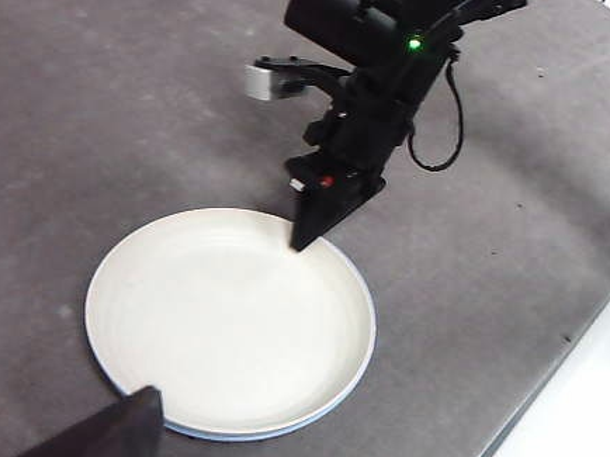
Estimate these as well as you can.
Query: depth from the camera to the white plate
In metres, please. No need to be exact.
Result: 0.49
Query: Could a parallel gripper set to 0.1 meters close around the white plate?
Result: No.
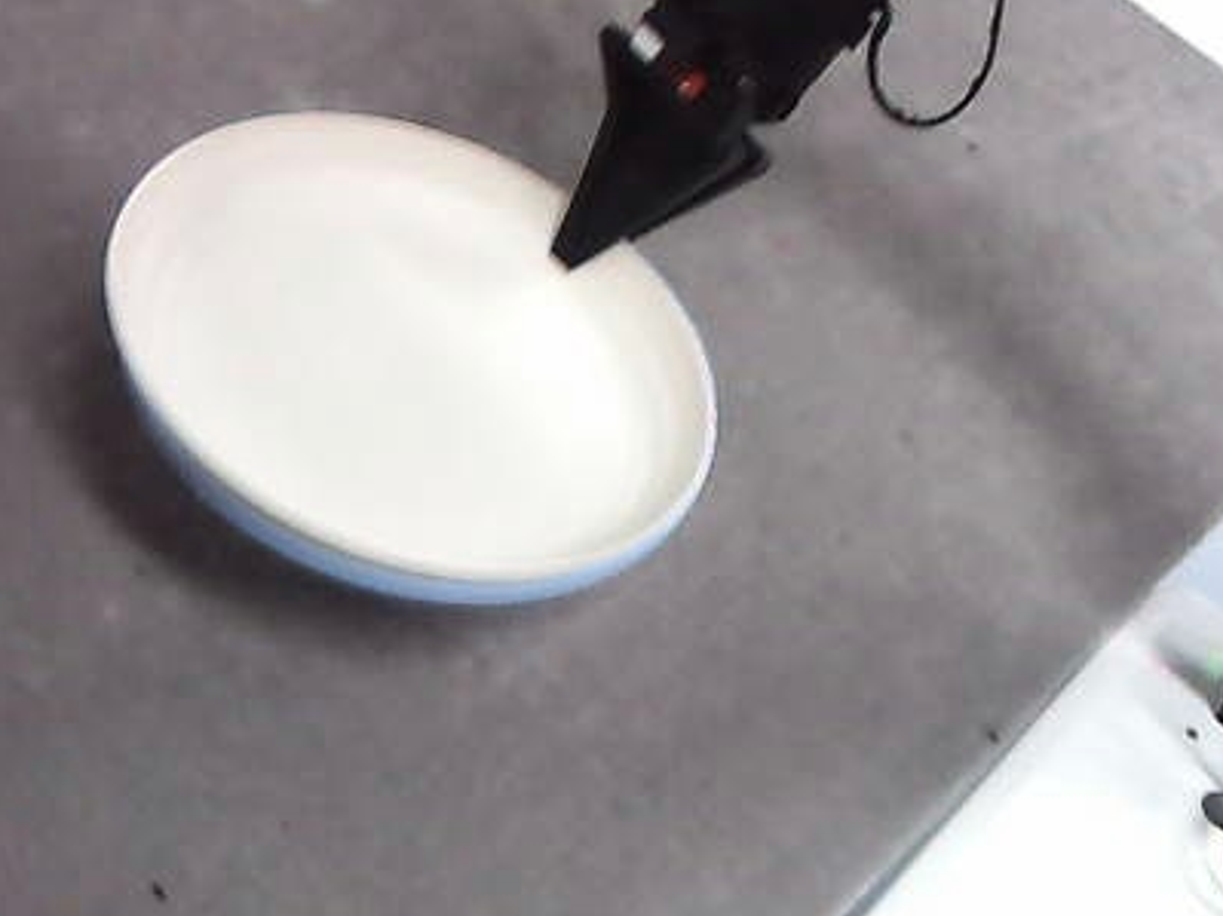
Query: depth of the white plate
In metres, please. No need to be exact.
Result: 0.54
